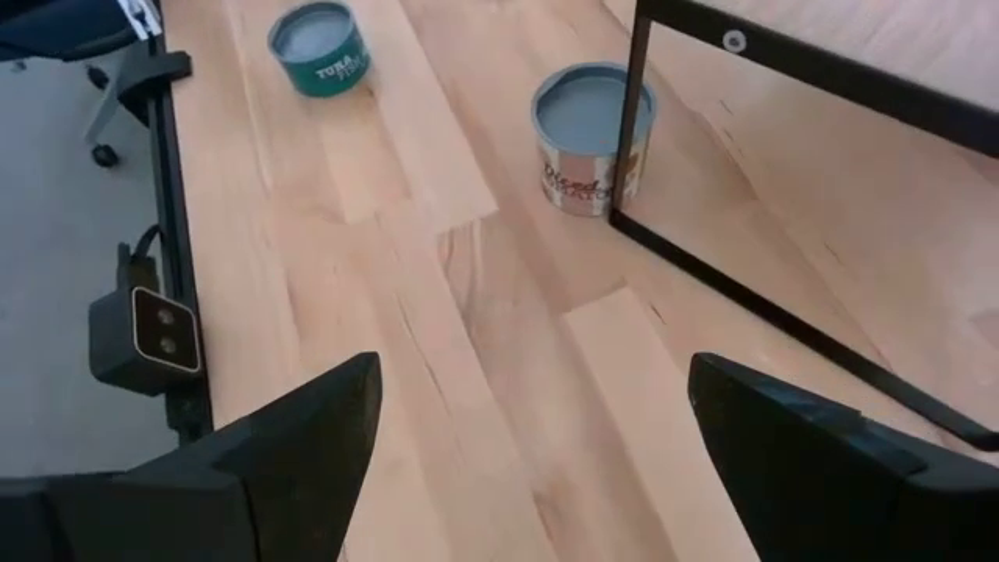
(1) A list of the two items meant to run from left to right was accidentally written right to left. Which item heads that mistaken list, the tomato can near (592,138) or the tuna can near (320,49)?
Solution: the tomato can
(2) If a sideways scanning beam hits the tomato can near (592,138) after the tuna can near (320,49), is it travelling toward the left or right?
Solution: right
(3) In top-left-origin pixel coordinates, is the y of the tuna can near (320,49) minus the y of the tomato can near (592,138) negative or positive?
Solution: negative
